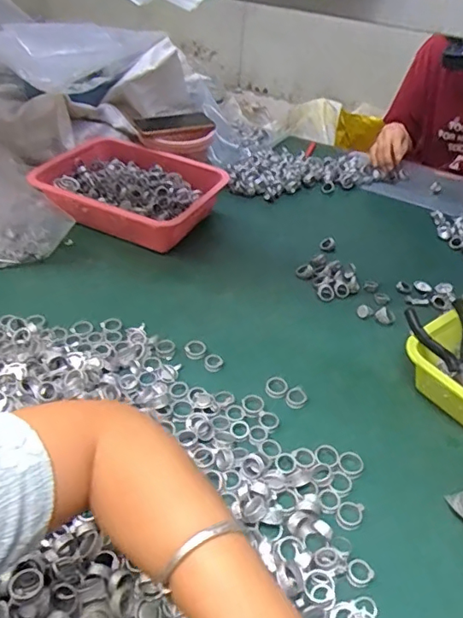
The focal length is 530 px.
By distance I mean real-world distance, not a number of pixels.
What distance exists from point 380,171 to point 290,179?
200 mm

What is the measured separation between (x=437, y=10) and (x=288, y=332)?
0.447 meters

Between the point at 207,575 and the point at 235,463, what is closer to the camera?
the point at 207,575

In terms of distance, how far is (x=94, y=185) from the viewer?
95.7 centimetres

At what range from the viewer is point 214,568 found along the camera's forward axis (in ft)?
0.948

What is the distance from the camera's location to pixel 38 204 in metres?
0.937

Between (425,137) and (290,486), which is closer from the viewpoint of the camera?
(290,486)

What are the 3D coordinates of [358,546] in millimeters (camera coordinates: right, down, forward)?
(126, 236, 526)

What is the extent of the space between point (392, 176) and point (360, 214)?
0.176 meters

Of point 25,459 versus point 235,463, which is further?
point 235,463

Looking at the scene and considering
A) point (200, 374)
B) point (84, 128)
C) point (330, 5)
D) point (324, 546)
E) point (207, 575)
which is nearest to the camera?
point (207, 575)

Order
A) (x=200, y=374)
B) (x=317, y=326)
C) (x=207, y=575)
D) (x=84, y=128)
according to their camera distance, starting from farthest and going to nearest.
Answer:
(x=84, y=128), (x=317, y=326), (x=200, y=374), (x=207, y=575)

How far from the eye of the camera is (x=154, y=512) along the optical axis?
0.314m

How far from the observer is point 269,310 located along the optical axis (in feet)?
2.546

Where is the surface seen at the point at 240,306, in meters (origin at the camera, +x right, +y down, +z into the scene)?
(0.013, -0.005, 0.780)

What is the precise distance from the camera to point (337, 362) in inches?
27.95

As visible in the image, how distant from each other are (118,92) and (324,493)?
2.814ft

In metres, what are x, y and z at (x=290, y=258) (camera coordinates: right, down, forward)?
(0.099, -0.085, 0.878)

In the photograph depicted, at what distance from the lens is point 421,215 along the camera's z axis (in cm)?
100.8

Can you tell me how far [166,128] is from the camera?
102.2 cm

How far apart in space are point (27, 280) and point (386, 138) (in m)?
0.751

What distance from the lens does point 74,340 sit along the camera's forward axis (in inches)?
28.38

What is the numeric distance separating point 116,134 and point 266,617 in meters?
0.968
